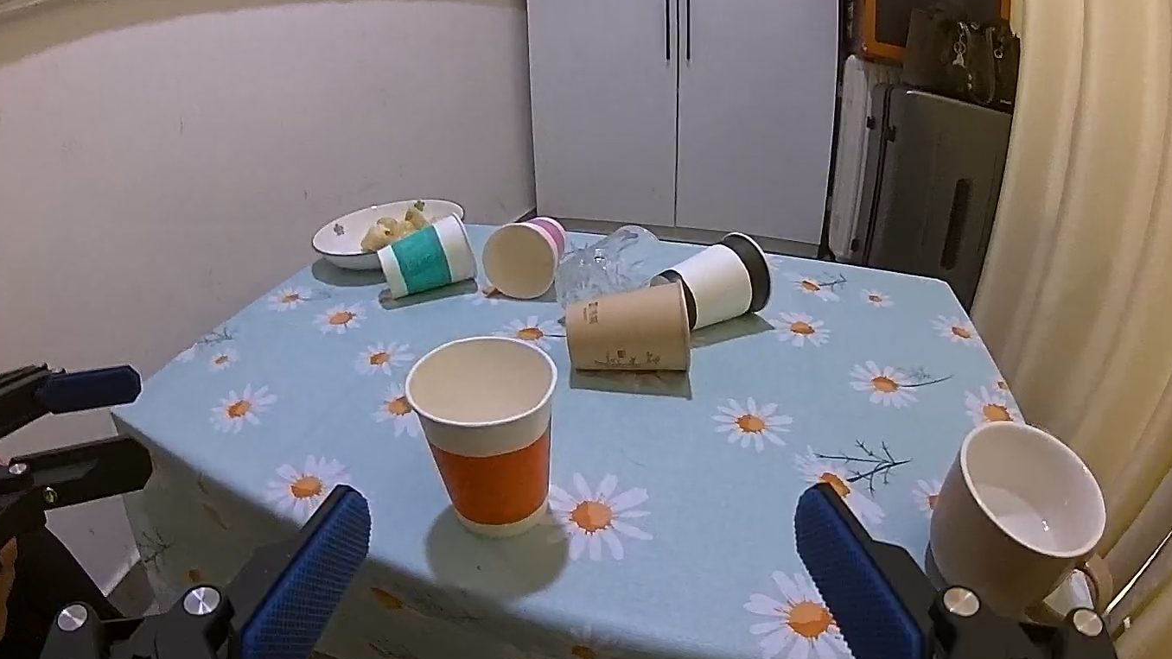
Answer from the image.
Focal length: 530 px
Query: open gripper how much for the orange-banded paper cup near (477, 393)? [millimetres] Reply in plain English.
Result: Close to 59 mm.
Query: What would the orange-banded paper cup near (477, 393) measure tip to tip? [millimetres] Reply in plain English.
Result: It's about 104 mm long.
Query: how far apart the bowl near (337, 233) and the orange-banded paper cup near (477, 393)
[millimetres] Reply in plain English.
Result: Around 516 mm.
